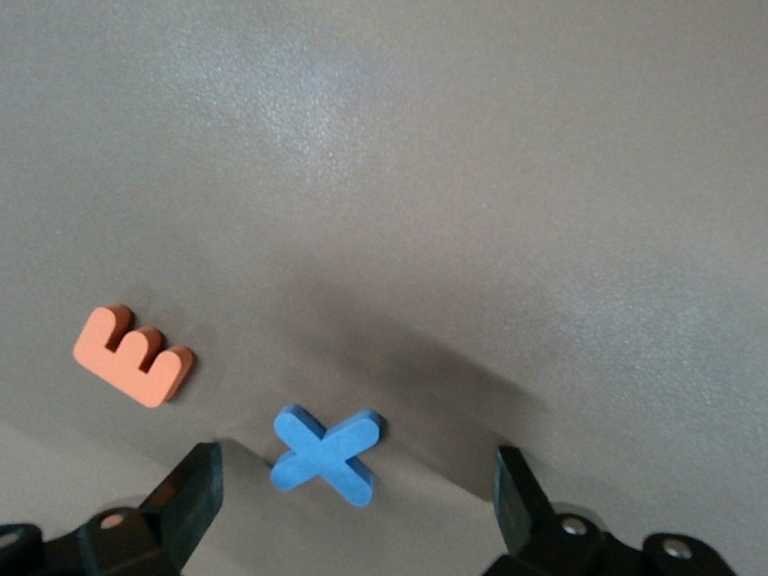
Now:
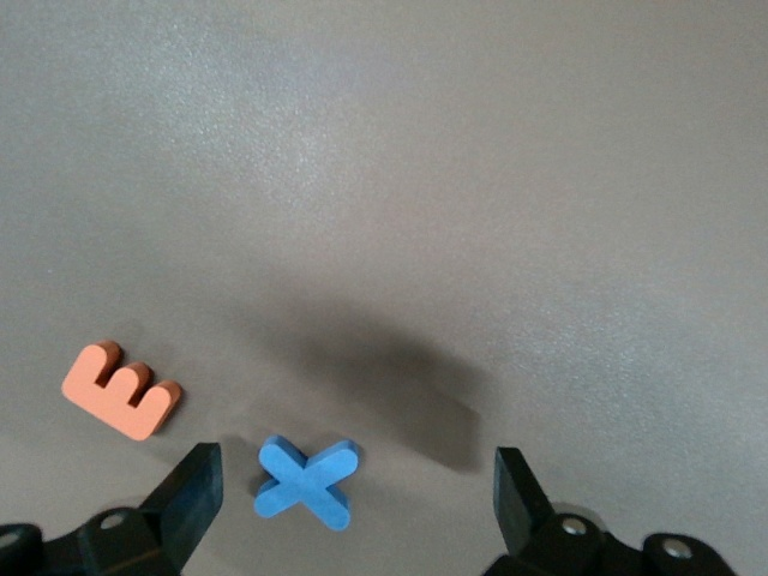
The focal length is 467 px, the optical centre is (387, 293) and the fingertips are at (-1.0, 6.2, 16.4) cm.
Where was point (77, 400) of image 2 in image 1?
[88, 364]
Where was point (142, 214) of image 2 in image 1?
[155, 182]
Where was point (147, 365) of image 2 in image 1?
[158, 329]
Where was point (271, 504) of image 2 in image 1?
[288, 477]
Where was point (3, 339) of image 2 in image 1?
[15, 303]
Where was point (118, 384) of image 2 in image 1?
[128, 349]
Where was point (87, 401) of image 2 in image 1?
[98, 366]
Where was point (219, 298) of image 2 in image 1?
[231, 260]
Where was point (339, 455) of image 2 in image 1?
[359, 425]
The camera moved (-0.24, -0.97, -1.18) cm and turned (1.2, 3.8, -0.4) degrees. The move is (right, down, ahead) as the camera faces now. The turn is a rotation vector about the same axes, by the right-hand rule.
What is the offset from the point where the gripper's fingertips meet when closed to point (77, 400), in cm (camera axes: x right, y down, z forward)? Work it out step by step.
Same point in image 1: (88, 364)
Lens distortion: small
With the camera's turn undone = (88, 364) rotated by (-1.2, -3.8, 0.4) degrees = (41, 375)
Disparity in x = 41 - 77 = -36 px
Pixels from centre = 41 - 387 = -346 px
Depth = (focal length · move right - pixels from centre · move ahead) / disparity = (467 · (-0.24) - (-346) · (-1.18)) / (-36) = (-112.08 - 408.28) / (-36) = -520.36 / (-36) = 14.5 cm
Right of the camera = (x - centre x) · depth / focal length = (77 - 387) · 14.5 / 467 = -9.6 cm
Down from the camera = (y - centre y) · depth / focal length = (400 - 293) · 14.5 / 467 = 3.3 cm
From the fingertips = (right, down, depth) - fingertips = (-9.6, 3.3, 14.5) - (-1.0, 6.2, 16.4) = (-8.6, -2.9, -1.9) cm
Would closing now pinch that exact spot? no
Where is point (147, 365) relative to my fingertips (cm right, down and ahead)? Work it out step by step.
Same point in image 1: (158, 329)
Lens distortion: small
With the camera's turn undone = (158, 329) rotated by (-1.2, -3.8, 0.4) degrees = (117, 339)
Disparity in x = 117 - 147 = -30 px
Pixels from centre = 117 - 387 = -270 px
Depth = (focal length · move right - pixels from centre · move ahead) / disparity = (467 · (-0.24) - (-270) · (-1.18)) / (-30) = (-112.08 - 318.6) / (-30) = -430.68 / (-30) = 14.4 cm
Right of the camera = (x - centre x) · depth / focal length = (147 - 387) · 14.4 / 467 = -7.4 cm
Down from the camera = (y - centre y) · depth / focal length = (365 - 293) · 14.4 / 467 = 2.2 cm
From the fingertips = (right, down, depth) - fingertips = (-7.4, 2.2, 14.4) - (-1.0, 6.2, 16.4) = (-6.4, -4.0, -2.0) cm
Would closing now pinch that exact spot? no
